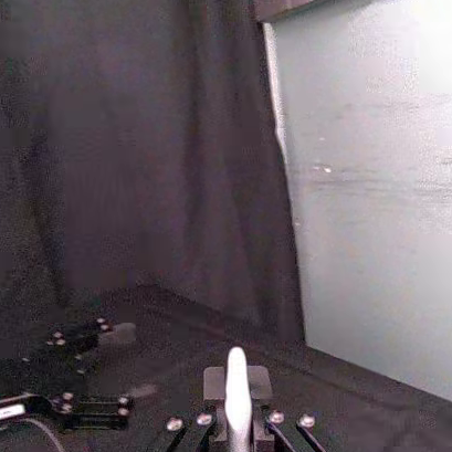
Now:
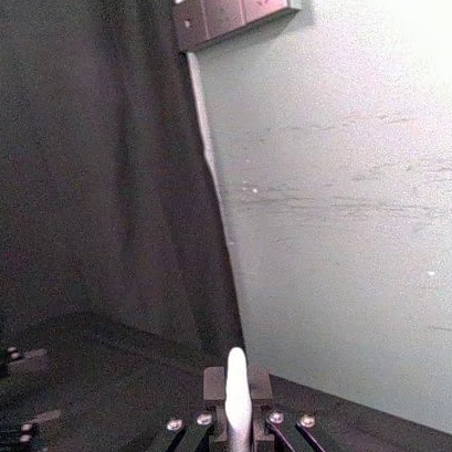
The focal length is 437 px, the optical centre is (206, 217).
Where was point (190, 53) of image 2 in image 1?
[267, 23]
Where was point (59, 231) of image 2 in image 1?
[127, 203]
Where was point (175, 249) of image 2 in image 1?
[240, 226]
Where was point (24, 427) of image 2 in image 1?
[121, 400]
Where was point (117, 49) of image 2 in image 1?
[193, 18]
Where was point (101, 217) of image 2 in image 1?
[168, 190]
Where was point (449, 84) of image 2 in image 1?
out of view
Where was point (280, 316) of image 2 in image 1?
[345, 301]
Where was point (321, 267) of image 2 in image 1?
[396, 254]
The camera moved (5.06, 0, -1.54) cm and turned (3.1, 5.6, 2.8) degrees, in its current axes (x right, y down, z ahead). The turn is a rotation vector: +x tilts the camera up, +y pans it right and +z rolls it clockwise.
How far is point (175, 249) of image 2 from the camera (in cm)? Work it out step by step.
Match in image 1: (240, 226)
Lens distortion: small
Without the rotation = (240, 226) rotated by (-3.1, -5.6, -2.8) degrees = (198, 249)
Parallax in x = 198 − 175 = 23 px
Pixels from centre = 198 − 206 = -8 px
Depth = (focal length × move right − pixels from centre × move ahead) / parallax = (437 × 5.06 − (-8) × (-1.54)) / 23 = (2211.22 − 12.32) / 23 = 2198.9 / 23 = 95.6 cm
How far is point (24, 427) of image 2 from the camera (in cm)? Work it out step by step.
Match in image 1: (121, 400)
Lens distortion: small
Without the rotation = (121, 400) rotated by (-3.1, -5.6, -2.8) degrees = (83, 438)
Parallax in x = 83 − 24 = 59 px
Pixels from centre = 83 − 206 = -123 px
Depth = (focal length × move right − pixels from centre × move ahead) / parallax = (437 × 5.06 − (-123) × (-1.54)) / 59 = (2211.22 − 189.42) / 59 = 2021.8 / 59 = 34.3 cm
